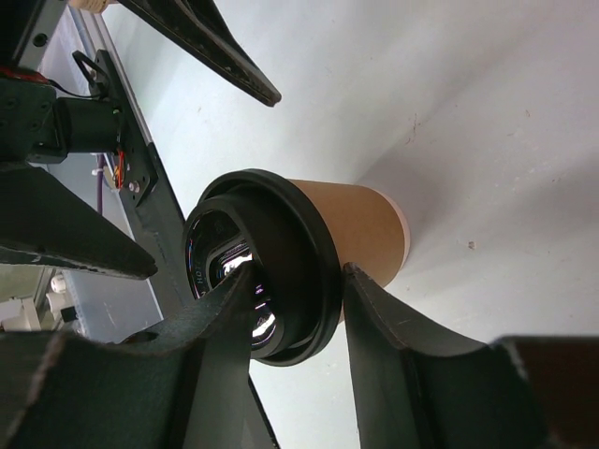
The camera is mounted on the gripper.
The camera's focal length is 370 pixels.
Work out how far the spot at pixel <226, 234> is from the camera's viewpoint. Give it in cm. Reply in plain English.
From the viewpoint of this photo, the spot at pixel <226, 234> is 15.0 centimetres away.
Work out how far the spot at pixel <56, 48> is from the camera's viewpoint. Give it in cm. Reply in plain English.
From the viewpoint of this photo, the spot at pixel <56, 48> is 59.2 centimetres away.
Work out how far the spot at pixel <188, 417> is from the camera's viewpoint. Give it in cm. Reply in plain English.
From the viewpoint of this photo, the spot at pixel <188, 417> is 6.2 centimetres away.
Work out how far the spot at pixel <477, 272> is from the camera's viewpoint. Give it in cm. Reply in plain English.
From the viewpoint of this photo, the spot at pixel <477, 272> is 18.9 centimetres away.
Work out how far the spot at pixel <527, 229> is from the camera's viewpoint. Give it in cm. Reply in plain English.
From the viewpoint of this photo, the spot at pixel <527, 229> is 17.1 centimetres away.
